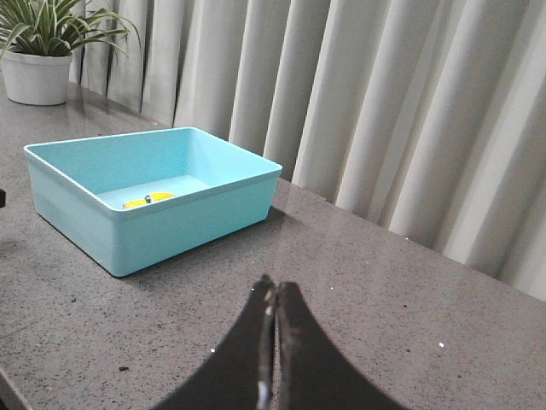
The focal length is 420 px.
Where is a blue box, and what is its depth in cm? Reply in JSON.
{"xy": [223, 185], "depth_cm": 59.8}
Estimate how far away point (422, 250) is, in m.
0.747
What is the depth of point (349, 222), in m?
0.795
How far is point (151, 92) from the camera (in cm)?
119.3
